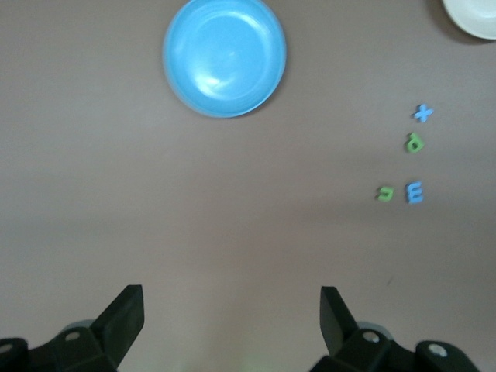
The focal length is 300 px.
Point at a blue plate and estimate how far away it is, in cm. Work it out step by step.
Location: (225, 56)
Endpoints: (163, 58), (286, 58)
Size in pixels = 286 − 163 = 123 px
Actual size ≈ 20.5 cm
Distance = focal length × actual size ÷ size in pixels = 300 × 20.5 ÷ 123 = 50.0 cm
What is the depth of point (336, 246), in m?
0.581
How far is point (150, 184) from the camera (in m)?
0.569
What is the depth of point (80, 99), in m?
0.542
